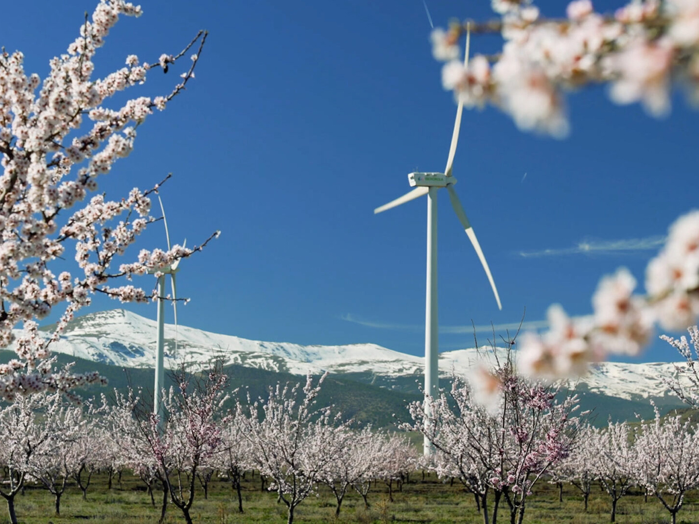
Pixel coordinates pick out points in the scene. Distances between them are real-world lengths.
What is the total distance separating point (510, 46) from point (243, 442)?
54.5m

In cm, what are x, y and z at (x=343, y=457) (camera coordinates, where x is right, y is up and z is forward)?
(-39, -1242, 3962)

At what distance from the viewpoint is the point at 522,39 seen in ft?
7.97

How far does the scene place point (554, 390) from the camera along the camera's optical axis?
15008 millimetres

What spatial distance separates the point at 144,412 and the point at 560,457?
11467 millimetres

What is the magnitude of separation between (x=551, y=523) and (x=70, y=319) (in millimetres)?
28318

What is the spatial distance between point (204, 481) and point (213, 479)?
21.8 meters

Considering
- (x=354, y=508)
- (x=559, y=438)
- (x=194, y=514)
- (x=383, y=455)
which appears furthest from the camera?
(x=383, y=455)

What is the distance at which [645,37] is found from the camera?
5.65 ft

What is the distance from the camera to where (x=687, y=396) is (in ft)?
50.2

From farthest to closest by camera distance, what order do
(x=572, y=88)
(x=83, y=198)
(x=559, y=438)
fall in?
(x=559, y=438), (x=83, y=198), (x=572, y=88)

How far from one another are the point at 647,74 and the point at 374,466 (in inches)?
2083

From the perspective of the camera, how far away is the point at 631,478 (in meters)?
46.8

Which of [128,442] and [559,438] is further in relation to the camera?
[128,442]

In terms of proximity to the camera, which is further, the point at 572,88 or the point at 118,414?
the point at 118,414

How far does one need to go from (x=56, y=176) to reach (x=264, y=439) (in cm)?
1940

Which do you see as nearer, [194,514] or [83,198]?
[83,198]

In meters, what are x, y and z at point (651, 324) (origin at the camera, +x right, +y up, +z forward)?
(0.91, -0.19, 1.89)

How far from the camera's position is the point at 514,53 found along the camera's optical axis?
219 centimetres

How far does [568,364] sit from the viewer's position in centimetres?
204

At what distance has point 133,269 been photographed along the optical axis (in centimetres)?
920

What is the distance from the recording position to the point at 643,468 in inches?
1351

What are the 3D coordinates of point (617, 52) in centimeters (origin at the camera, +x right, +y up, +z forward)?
(90, 71, 211)
